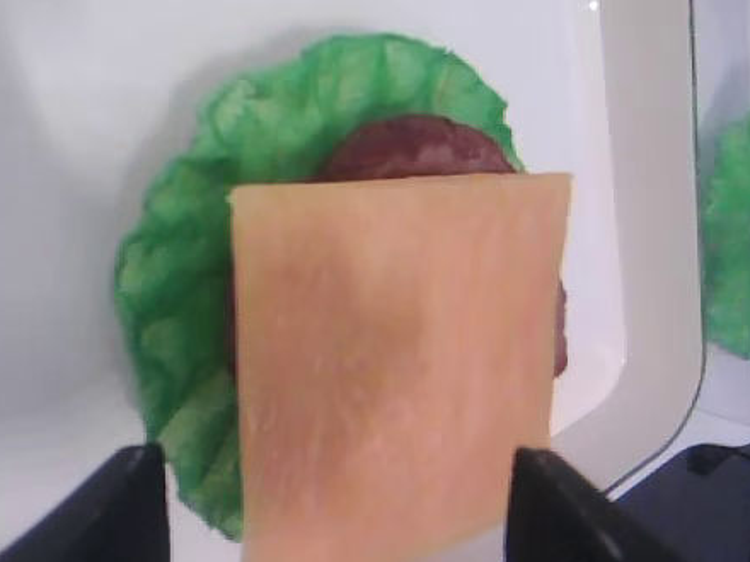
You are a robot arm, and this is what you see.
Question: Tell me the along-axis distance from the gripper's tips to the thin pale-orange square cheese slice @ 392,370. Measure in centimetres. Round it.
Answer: 4cm

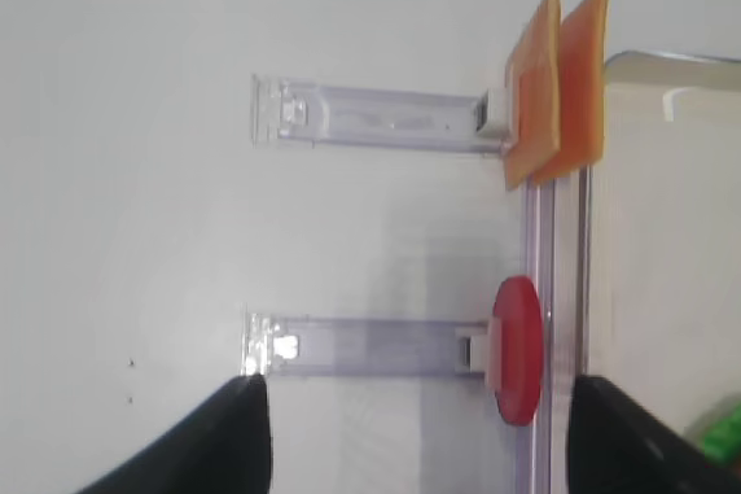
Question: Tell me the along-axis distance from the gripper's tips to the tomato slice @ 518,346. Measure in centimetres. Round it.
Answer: 18cm

